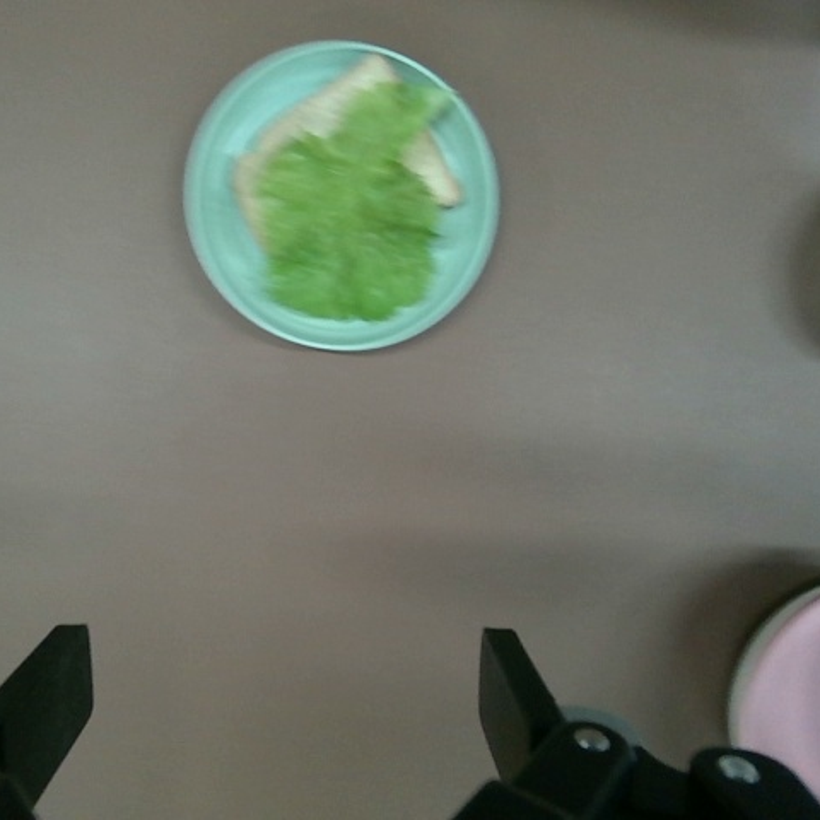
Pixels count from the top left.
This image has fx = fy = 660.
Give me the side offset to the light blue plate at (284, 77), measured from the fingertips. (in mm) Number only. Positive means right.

-17

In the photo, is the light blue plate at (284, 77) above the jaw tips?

yes

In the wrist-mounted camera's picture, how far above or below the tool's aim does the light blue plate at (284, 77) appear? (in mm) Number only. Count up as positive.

+258

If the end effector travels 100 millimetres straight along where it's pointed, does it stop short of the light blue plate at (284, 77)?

yes

